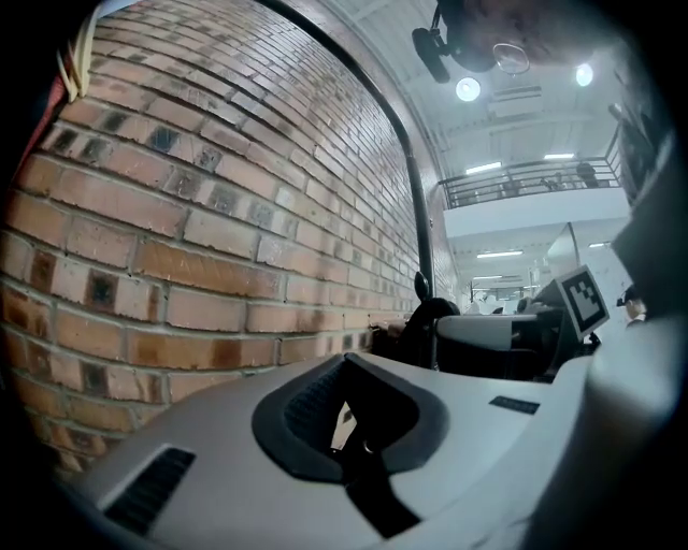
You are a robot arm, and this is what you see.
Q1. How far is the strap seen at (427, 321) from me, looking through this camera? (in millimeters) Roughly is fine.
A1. I'd say 215 millimeters.

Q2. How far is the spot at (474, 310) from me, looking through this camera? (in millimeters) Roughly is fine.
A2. I'd say 716 millimeters.

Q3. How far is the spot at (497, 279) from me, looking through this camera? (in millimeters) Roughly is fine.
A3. I'd say 4267 millimeters.

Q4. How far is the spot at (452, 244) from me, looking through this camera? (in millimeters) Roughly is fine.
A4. I'd say 3565 millimeters.

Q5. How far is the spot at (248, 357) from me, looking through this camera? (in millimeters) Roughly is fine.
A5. I'd say 235 millimeters.

